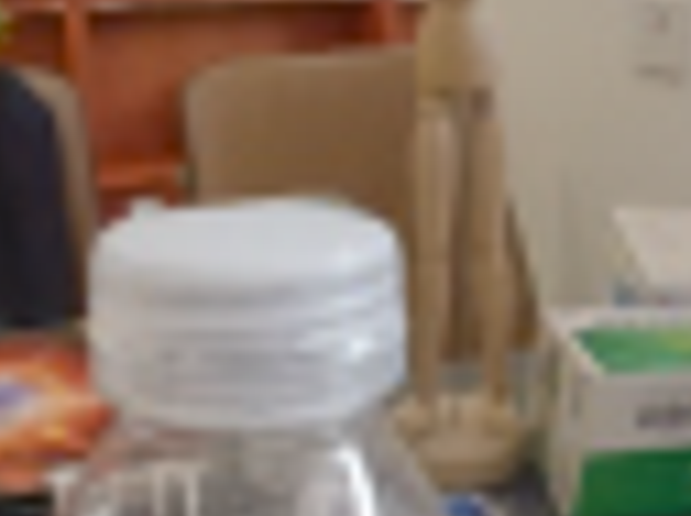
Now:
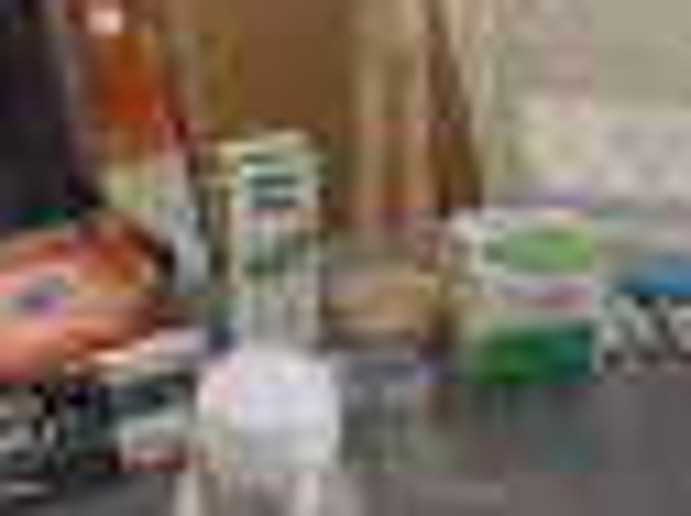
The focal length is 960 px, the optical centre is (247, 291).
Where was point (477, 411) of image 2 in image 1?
out of view
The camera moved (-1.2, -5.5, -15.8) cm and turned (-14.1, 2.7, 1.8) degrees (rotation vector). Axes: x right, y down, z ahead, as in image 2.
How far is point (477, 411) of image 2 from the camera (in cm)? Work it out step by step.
Match in image 1: out of view, so can't triangulate
Depth: about 54.6 cm
